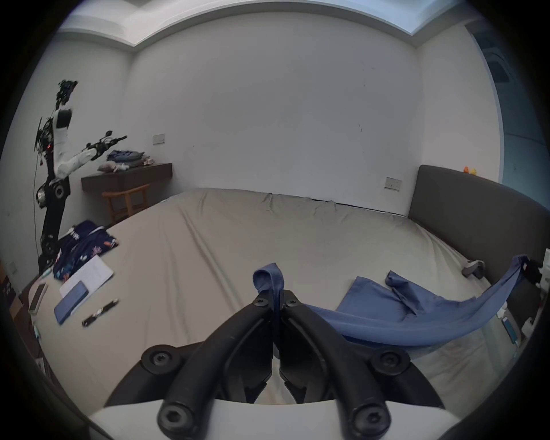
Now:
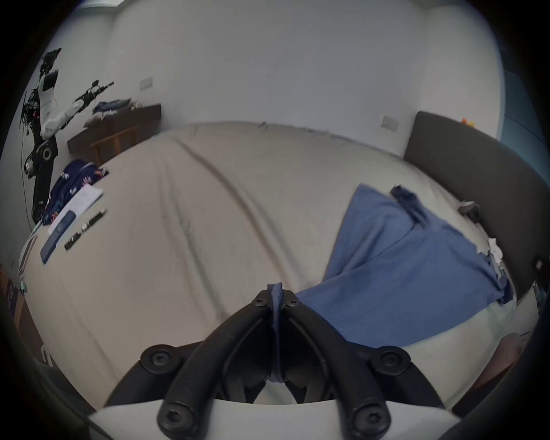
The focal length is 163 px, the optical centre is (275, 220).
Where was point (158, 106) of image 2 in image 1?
[169, 165]
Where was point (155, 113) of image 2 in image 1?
[167, 171]
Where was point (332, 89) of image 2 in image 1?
[335, 156]
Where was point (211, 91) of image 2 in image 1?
[219, 157]
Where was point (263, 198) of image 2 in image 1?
hidden
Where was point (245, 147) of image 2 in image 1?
[245, 237]
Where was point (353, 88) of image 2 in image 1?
[355, 153]
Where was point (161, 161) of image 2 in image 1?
[166, 249]
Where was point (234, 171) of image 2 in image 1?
[231, 279]
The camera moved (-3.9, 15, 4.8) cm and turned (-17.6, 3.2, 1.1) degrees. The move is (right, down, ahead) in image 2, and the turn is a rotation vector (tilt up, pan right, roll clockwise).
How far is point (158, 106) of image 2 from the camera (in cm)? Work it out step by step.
In image 1: (169, 165)
Lens distortion: too large to triangulate
Depth ≈ 94.0 cm
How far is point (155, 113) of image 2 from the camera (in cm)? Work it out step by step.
In image 1: (167, 171)
Lens distortion: too large to triangulate
Depth ≈ 94.7 cm
